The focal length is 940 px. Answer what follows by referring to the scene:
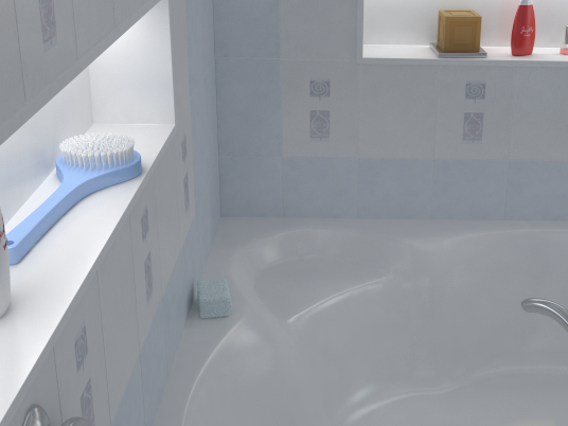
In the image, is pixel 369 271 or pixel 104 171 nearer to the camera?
pixel 104 171

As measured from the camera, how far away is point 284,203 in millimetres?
3203

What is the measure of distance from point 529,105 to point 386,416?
1.10m

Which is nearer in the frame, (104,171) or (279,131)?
(104,171)

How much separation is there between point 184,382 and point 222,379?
130 millimetres

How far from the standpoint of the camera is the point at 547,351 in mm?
3084

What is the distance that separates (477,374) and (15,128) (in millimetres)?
2160

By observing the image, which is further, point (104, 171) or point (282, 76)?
point (282, 76)

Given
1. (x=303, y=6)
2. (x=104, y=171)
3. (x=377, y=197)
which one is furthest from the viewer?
(x=377, y=197)

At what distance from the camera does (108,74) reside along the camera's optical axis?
7.48 feet

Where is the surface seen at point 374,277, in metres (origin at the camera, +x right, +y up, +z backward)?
(0.29, -0.20, -2.99)

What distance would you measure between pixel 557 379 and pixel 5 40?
91.9 inches

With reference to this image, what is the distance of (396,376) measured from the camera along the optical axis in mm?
2977

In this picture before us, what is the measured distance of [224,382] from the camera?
94.1 inches

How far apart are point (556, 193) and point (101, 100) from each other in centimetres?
160

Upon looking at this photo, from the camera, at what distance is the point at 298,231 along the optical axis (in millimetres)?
3136

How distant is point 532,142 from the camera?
10.0 ft

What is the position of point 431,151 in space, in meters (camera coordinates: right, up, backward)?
(0.49, 0.21, -3.10)

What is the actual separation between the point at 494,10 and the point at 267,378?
146cm

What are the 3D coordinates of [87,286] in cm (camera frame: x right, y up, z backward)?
(-31, -12, -156)

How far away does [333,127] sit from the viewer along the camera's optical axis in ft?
10.1

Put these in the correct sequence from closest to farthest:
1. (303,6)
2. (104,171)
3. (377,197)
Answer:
(104,171) < (303,6) < (377,197)

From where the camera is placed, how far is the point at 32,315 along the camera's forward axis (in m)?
1.43
